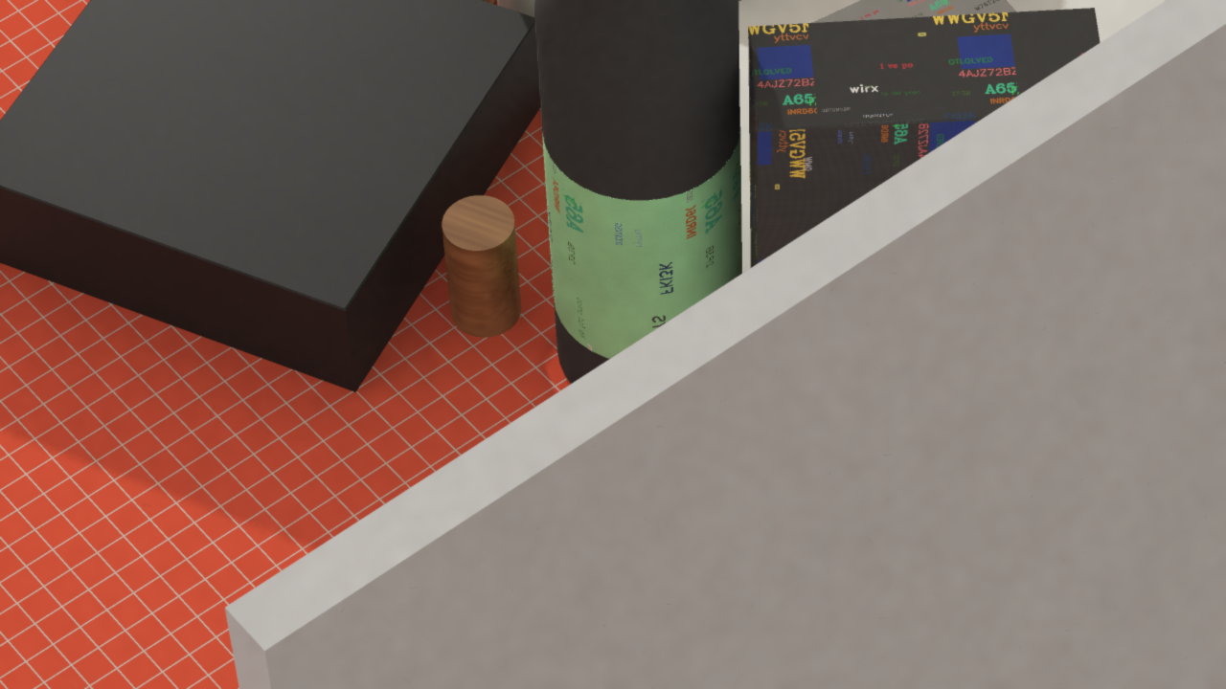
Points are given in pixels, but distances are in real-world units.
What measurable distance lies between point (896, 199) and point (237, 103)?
74.5 cm

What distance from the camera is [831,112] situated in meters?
1.793

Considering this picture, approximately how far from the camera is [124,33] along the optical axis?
2.040 m

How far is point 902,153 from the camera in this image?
1803mm

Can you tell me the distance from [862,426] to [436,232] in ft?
2.168

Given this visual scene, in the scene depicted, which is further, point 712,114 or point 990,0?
point 990,0

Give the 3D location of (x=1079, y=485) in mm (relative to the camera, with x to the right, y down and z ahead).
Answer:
(167, 50, 1503)

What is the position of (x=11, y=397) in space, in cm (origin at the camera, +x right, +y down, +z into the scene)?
(-28.3, 2.5, 198.0)

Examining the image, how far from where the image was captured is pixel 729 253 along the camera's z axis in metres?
1.901

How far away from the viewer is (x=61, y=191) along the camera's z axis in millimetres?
1977

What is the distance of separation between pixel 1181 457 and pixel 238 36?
655 mm

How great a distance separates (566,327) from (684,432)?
0.649 meters

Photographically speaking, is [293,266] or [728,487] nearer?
[728,487]

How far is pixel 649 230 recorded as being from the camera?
1.855m

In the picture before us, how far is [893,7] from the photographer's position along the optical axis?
206.5cm

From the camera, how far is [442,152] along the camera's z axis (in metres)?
1.985
